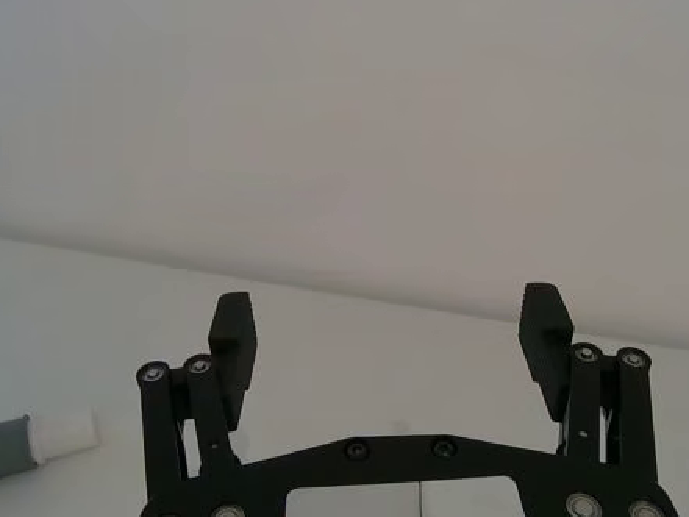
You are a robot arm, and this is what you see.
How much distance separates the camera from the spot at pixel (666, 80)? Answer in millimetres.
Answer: 295
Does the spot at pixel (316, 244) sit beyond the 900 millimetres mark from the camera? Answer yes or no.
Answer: No.
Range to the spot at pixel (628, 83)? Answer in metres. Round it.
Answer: 0.30
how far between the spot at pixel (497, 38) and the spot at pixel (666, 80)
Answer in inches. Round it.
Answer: 3
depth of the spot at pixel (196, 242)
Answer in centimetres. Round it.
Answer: 42
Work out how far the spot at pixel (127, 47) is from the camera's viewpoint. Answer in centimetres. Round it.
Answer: 36
